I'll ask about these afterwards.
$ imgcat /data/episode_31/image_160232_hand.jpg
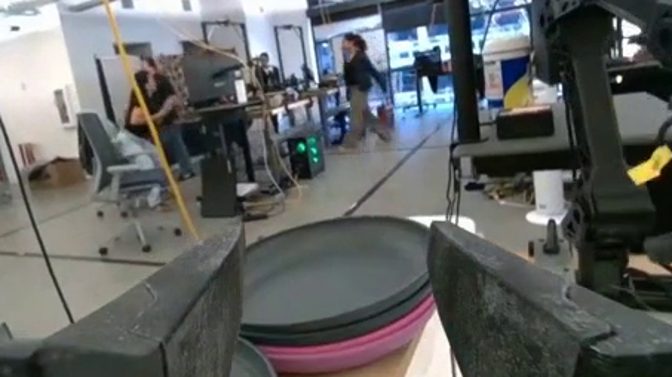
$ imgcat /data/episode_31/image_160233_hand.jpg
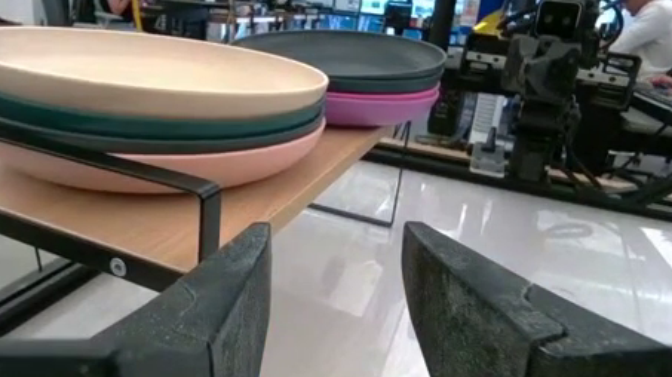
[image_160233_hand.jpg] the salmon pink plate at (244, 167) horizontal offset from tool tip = left 0.034 m
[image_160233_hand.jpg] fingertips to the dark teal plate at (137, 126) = 0.114 m
